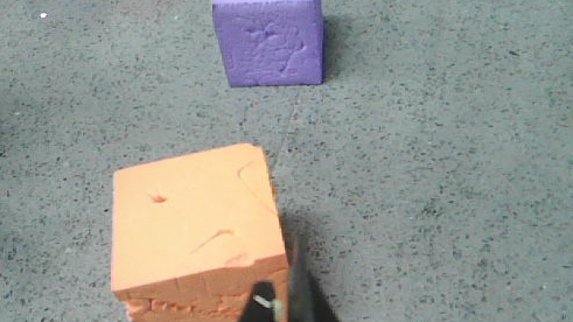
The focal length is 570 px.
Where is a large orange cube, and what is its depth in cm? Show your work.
Position in the image: (197, 231)
Endpoints: (110, 270), (281, 234)
Apparent size = √((281 - 110)² + (270 - 234)²) = 175 px
Physical size ≈ 6.3 cm
Depth = focal length · physical size / apparent size = 570 · 6.3 / 175 = 20.5 cm
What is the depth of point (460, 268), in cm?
25.9
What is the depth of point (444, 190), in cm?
28.9
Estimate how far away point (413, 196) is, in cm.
28.9
